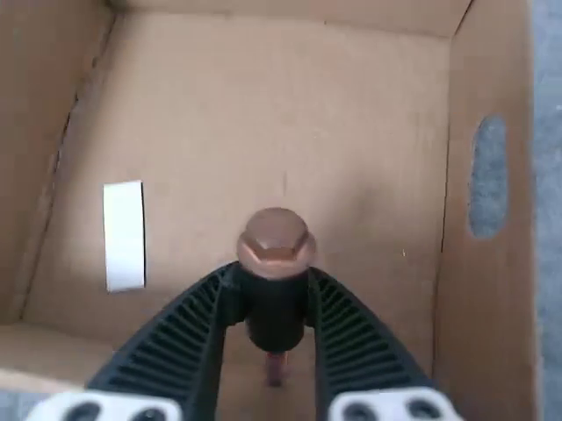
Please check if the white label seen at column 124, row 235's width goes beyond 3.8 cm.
no

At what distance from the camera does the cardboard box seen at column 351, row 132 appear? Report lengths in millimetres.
about 205 mm

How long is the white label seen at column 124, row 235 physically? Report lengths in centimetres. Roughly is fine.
about 5 cm

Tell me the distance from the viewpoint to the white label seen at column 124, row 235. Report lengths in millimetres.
about 192 mm

